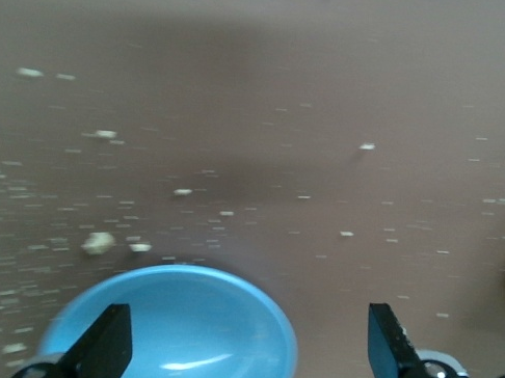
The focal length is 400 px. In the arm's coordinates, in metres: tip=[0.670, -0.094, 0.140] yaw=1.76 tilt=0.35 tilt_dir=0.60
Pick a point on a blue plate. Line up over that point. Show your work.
Blue plate: pixel (214, 343)
Going straight down, the gripper lands at: (233, 167)
Offset right in the image ≈ -0.027 m
Offset up in the image ≈ -0.161 m
Image right, in the arm's axes = (cos(yaw), sin(yaw)) = (cos(1.76), sin(1.76)) = (-0.188, 0.982)
Image up, in the arm's axes = (-sin(yaw), cos(yaw)) = (-0.982, -0.188)
Move = offset right × image right + offset up × image up = -0.027 × (-0.188, 0.982) + (-0.161) × (-0.982, -0.188) = (0.163, 0.004) m
Goal = tip + move = (0.670, -0.094) + (0.163, 0.004) = (0.833, -0.090) m
Distance to move = √(0.163² + 0.004²) = 0.163 m
Already lined up (within 0.02 m)? 0.163 ≥ 0.02, so no
